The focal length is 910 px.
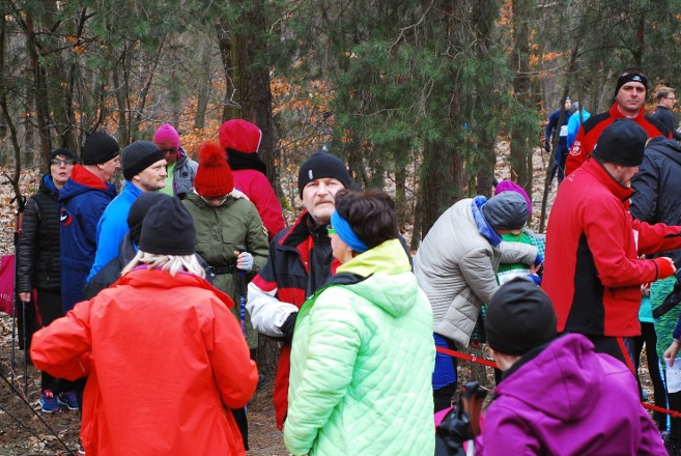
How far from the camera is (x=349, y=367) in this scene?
11.2ft

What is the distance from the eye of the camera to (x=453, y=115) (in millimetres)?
8792

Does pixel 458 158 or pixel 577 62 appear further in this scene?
pixel 577 62

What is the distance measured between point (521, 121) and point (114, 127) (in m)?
16.8

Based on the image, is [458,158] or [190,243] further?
[458,158]

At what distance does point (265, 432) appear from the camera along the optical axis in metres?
8.05

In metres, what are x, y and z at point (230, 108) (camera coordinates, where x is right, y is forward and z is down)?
(-1.59, 13.17, -1.73)

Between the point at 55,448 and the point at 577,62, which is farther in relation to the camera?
the point at 577,62

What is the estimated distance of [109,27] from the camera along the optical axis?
8171 millimetres

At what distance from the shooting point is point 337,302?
11.3 ft

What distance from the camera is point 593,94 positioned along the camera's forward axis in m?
16.7

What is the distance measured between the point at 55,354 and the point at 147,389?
39cm

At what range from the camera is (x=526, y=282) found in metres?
2.82

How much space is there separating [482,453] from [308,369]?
2.99 ft

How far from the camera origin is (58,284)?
8.06m

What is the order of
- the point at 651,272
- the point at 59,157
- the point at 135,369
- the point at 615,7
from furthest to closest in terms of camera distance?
the point at 615,7 > the point at 59,157 > the point at 651,272 > the point at 135,369

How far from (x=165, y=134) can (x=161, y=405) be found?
4.82m

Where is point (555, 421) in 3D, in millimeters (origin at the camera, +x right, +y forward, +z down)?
(603, 2534, 543)

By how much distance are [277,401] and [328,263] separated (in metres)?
0.75

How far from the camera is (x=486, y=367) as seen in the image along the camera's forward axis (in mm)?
9970

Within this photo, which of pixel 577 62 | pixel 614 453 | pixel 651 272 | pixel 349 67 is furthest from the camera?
pixel 577 62

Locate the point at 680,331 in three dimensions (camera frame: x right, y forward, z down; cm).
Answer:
(218, 578, 66)

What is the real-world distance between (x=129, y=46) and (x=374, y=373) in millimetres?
6376
